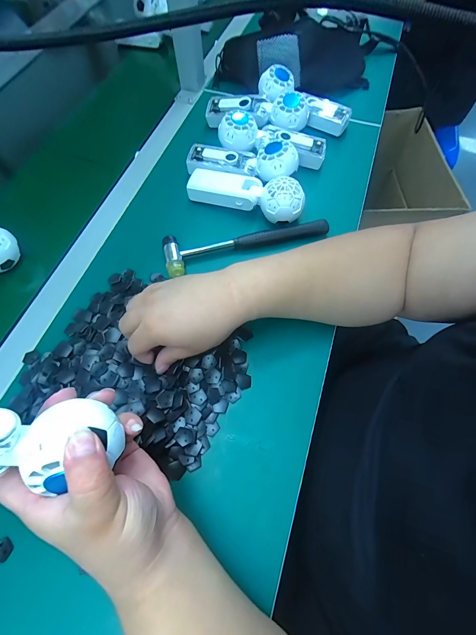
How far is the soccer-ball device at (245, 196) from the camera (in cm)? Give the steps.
Edge pixels: (186, 190), (305, 201)
Actual span ≈ 17.5 cm
Span in the image = √((305 − 186)² + (201 − 190)²) = 120 px
Focal length ≈ 290 px
Depth = focal length × actual span ÷ span in the image = 290 × 17.5 ÷ 120 = 42.3 cm
